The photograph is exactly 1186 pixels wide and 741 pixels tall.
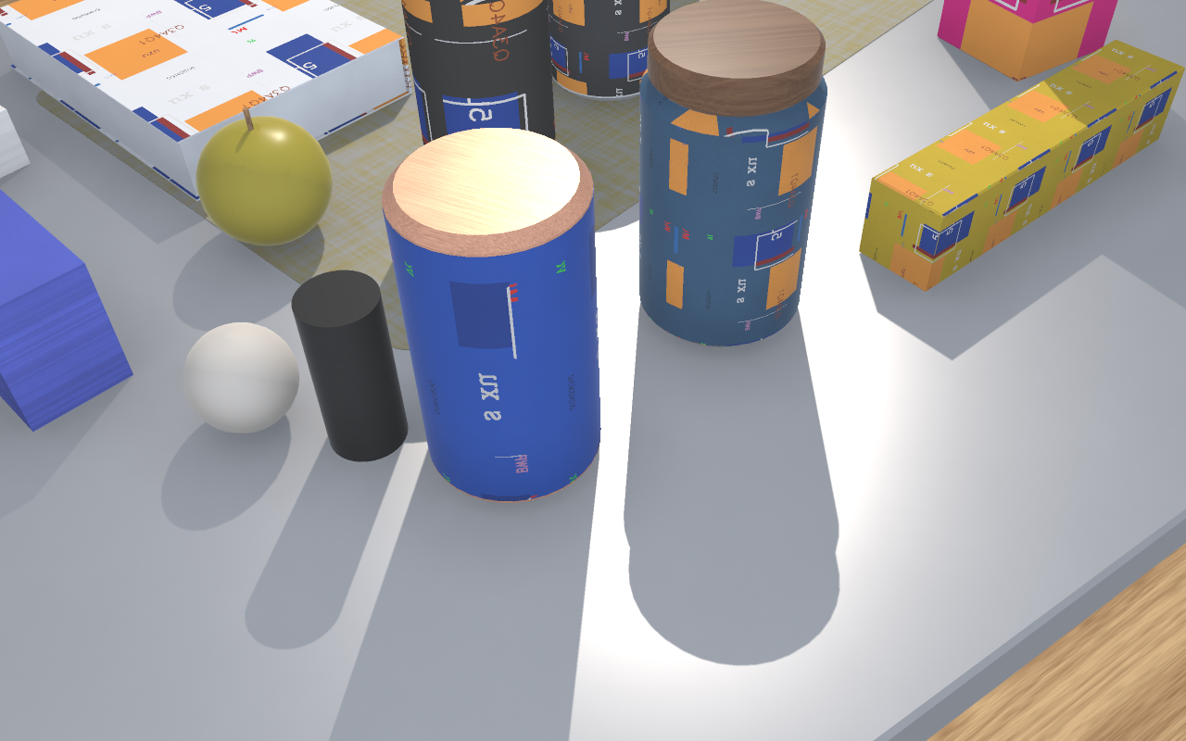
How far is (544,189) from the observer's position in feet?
1.119

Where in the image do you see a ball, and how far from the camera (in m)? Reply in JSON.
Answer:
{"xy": [241, 378], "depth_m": 0.410}

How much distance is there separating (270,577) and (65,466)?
4.11 inches

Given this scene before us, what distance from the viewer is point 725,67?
1.262ft

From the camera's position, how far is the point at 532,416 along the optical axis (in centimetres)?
37.5

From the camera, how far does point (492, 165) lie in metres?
0.351

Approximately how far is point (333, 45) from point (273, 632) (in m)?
0.340

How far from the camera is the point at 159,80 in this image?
57.0cm

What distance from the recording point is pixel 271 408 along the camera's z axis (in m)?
0.420

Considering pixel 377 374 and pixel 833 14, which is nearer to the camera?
pixel 377 374

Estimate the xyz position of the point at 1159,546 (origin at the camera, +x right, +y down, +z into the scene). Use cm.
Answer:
(20.4, 6.3, 40.2)

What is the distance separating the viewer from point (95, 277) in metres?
0.511

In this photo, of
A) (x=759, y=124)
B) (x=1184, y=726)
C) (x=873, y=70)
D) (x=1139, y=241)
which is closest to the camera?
(x=759, y=124)

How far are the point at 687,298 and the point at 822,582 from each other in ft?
0.416

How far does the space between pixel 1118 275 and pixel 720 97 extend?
0.225 m

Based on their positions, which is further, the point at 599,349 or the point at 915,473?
the point at 599,349

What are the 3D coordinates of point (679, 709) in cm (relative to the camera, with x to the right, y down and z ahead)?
(2.7, 10.6, 34.9)

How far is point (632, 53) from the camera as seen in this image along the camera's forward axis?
1.927 ft

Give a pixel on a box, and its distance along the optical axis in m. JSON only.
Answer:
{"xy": [1015, 163], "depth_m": 0.485}
